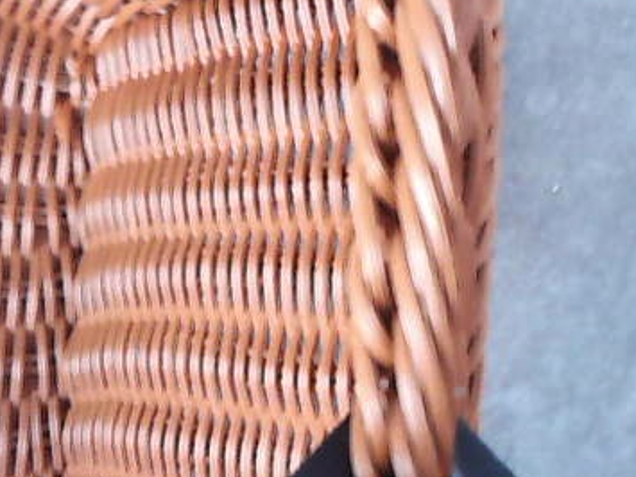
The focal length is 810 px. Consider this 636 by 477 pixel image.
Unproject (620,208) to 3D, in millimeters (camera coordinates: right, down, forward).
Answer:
(100, -10, 258)

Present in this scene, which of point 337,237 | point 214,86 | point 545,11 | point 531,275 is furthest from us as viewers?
point 545,11

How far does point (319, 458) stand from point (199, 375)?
9.0cm

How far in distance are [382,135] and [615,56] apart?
0.672 ft

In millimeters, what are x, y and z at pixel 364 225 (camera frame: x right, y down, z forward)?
(6, -2, 96)

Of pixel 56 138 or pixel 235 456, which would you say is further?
pixel 56 138

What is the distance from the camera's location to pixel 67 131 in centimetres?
24.5

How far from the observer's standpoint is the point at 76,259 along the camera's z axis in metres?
0.24

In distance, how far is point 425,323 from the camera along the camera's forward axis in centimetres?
9.3

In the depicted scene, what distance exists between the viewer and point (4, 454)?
0.731 ft

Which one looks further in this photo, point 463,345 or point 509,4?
point 509,4

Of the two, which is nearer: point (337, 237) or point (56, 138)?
point (337, 237)

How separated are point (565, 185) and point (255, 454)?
0.15 metres

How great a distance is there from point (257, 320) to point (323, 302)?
0.02 meters

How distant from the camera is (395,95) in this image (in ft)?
0.32

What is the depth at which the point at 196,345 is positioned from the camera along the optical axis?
0.20m

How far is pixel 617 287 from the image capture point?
25.3 cm

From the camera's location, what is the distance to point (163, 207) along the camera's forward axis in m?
0.21

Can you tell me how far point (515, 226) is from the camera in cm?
27.3

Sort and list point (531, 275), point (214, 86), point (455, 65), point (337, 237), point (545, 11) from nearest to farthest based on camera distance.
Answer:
point (455, 65), point (337, 237), point (214, 86), point (531, 275), point (545, 11)

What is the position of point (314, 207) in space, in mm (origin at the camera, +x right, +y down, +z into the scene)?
(-1, -7, 178)

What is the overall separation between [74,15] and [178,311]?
0.300ft

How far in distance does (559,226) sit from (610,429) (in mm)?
69
